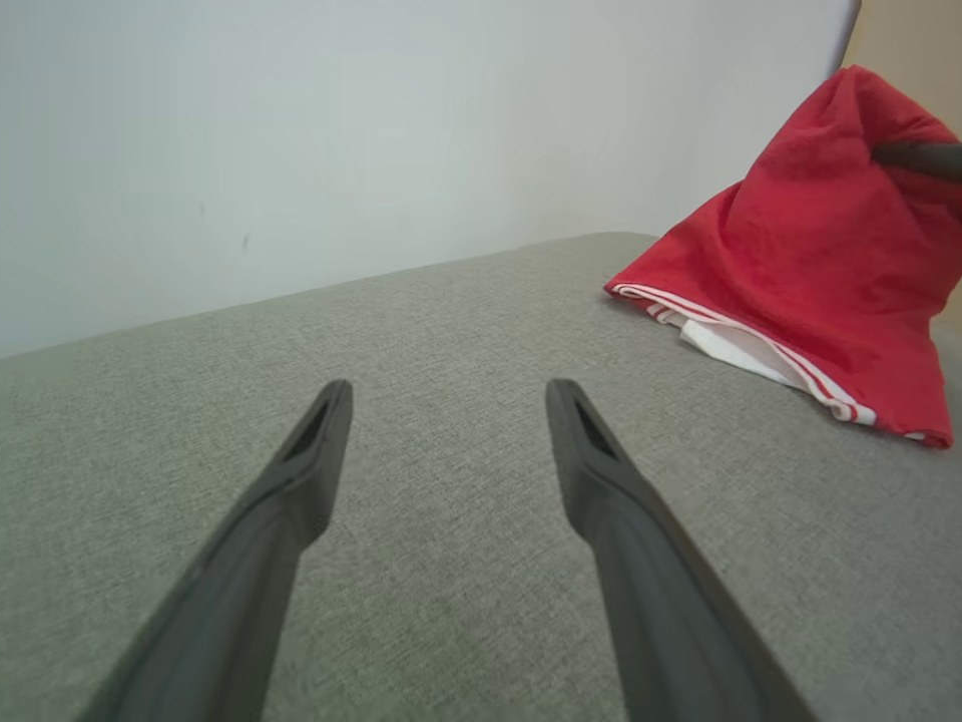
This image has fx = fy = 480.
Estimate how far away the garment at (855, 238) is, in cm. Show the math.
True size: about 18.0 cm
Edge pixels: (770, 379), (932, 115)
Size in the image = sqrt((932 - 770)^2 + (379 - 115)^2) = 310 px
Distance from the camera = focal length * true size / size in the image = 480 * 18.0 / 310 = 27.9 cm
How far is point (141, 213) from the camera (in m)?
0.411
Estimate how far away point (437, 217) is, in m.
0.586
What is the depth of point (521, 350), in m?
0.285
